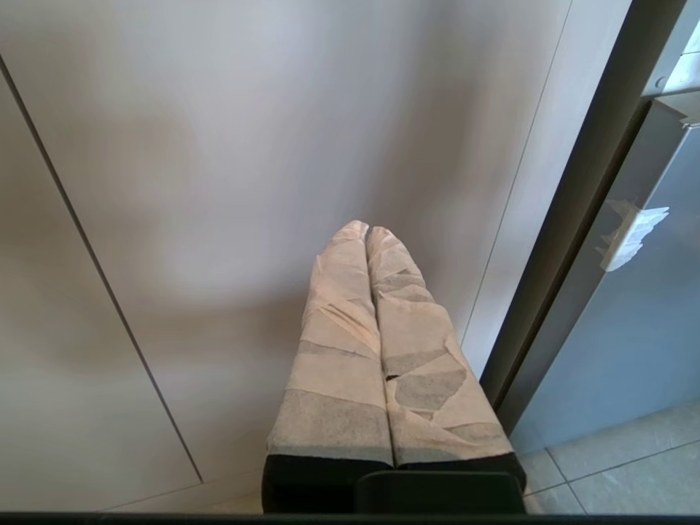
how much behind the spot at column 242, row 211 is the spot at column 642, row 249 Around 13.1 cm, I think.
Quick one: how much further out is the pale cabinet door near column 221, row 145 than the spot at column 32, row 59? Around 9.2 cm, I think.
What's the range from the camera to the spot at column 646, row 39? 48.2 cm or so.
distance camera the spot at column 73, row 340 It's about 49.0 cm away.
